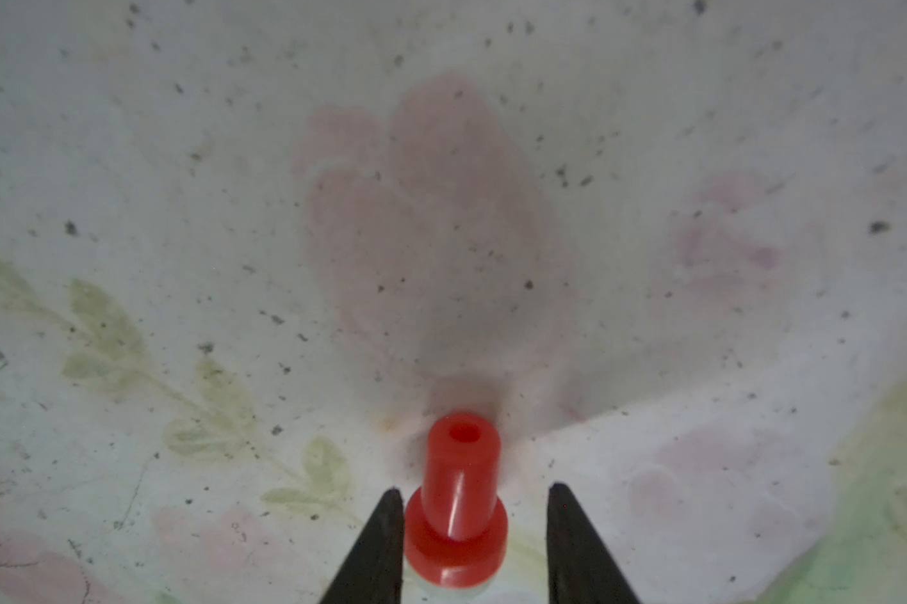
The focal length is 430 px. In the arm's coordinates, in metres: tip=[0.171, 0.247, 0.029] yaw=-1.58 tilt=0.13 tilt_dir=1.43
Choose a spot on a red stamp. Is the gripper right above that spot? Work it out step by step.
Red stamp: at (457, 507)
Where the gripper would land: (474, 509)
Offset right in the image ≈ -0.004 m
Offset up in the image ≈ 0.000 m
Image right, in the arm's axes = (cos(yaw), sin(yaw)) = (cos(-1.58), sin(-1.58)) = (-0.009, -1.000)
Image up, in the arm's axes = (-sin(yaw), cos(yaw)) = (1.000, -0.009)
Move = offset right × image right + offset up × image up = -0.004 × (-0.009, -1.000) + 0.000 × (1.000, -0.009) = (0.000, 0.004) m
New position = tip + move = (0.171, 0.247) + (0.000, 0.004) = (0.171, 0.251) m
Length of the move = √(0.000² + 0.004²) = 0.004 m
Lined up (within 0.02 m)? 0.004 < 0.02, so yes
